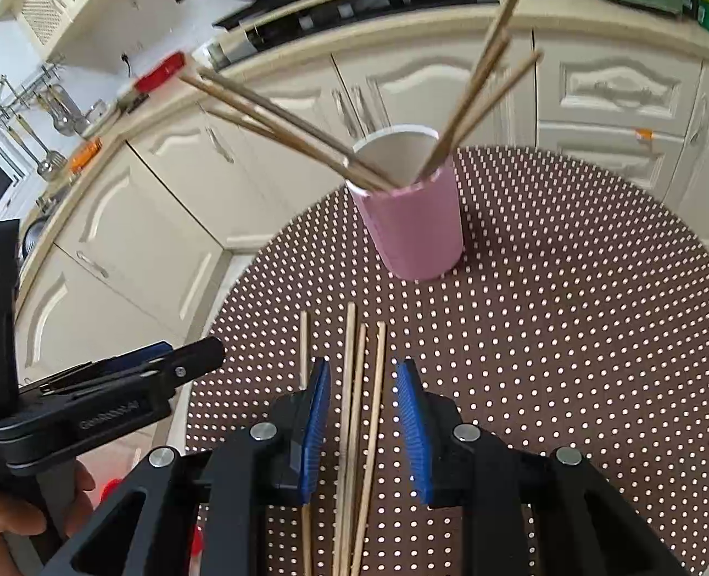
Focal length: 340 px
The spot at x=326, y=450 sits 9 in from the camera.
The spot at x=356, y=31 has a depth from the camera of 19 in.
Looking through the camera, the spot at x=250, y=244 is about 50 in away.
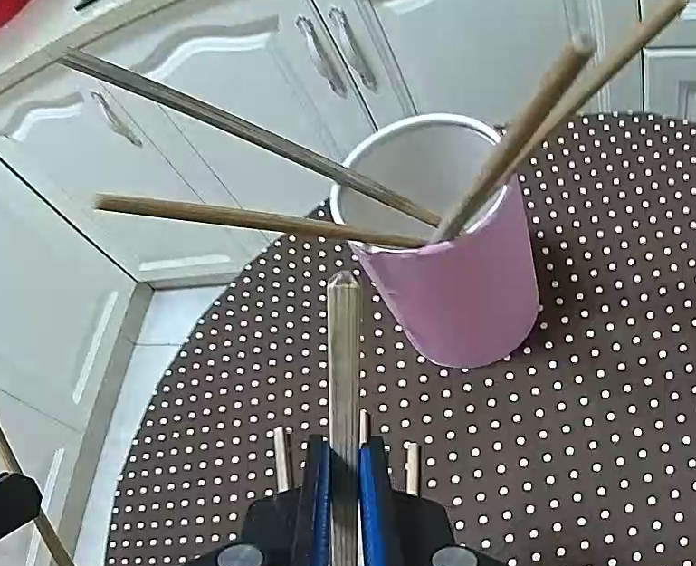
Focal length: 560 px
The spot at x=114, y=556 sits 12 in from the camera.
The spot at x=301, y=557 has a depth from the camera of 3 in.
Looking through the camera, the spot at x=624, y=447 is about 9 in away.
